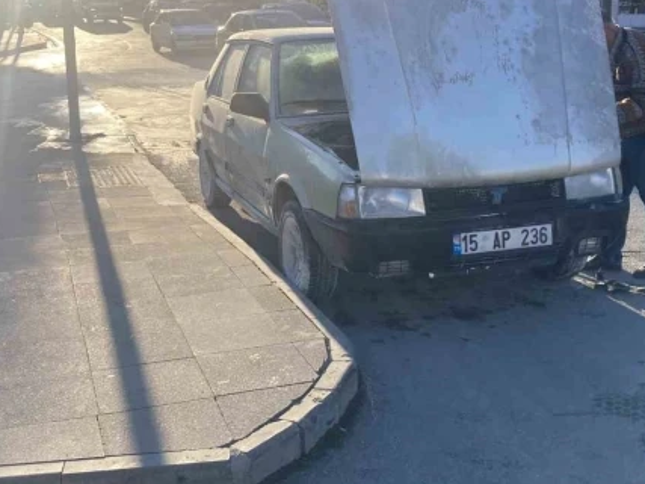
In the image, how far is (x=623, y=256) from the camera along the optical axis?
6.68 m

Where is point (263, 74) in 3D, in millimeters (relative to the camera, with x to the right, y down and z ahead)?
(-424, -1201, 6510)

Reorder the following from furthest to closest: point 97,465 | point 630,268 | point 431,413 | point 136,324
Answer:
point 630,268 > point 136,324 > point 431,413 > point 97,465

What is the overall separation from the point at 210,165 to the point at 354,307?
9.13 ft

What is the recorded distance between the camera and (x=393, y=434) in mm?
4083

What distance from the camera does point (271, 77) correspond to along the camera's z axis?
20.8ft

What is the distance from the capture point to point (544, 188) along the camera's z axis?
17.3ft

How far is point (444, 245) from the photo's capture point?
503cm

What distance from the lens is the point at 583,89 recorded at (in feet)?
17.9

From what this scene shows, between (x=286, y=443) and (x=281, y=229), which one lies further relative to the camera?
(x=281, y=229)

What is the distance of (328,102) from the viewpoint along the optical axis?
622 cm

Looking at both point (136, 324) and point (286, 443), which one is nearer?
point (286, 443)

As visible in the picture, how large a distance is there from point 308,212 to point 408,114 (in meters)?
0.86

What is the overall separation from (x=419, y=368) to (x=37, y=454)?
2015 millimetres

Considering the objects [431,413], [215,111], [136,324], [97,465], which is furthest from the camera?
[215,111]

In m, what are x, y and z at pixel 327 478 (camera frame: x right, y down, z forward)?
(0.02, 0.95, 3.73)

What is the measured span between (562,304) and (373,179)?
62.8 inches

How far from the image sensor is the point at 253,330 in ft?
16.3

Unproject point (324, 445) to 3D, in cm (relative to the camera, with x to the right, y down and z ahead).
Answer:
(1, 88, 399)

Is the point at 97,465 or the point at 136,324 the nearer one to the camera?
the point at 97,465

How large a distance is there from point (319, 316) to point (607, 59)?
2411 mm

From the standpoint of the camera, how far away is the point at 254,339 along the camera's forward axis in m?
4.83

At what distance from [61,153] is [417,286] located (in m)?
6.56
